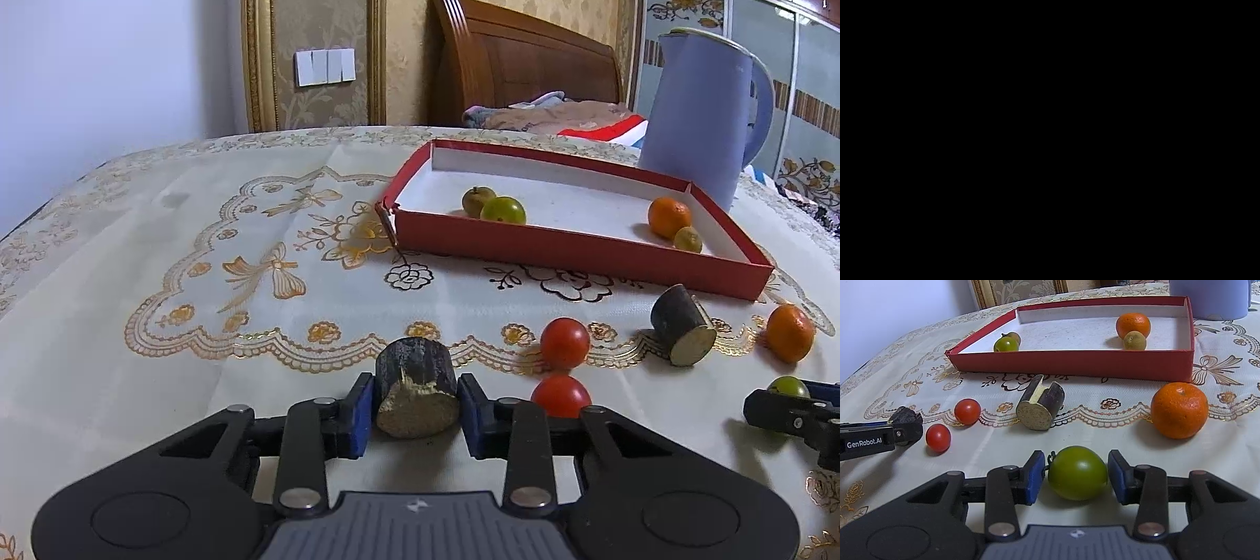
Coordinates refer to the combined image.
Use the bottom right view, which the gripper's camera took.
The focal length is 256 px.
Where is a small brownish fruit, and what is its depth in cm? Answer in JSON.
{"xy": [1134, 340], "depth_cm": 27.7}
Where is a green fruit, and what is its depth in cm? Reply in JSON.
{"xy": [1078, 477], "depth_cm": 12.3}
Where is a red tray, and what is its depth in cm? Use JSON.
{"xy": [1070, 367], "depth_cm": 27.2}
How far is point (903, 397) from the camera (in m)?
0.333
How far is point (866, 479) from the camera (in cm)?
19.2
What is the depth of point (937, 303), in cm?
93.4
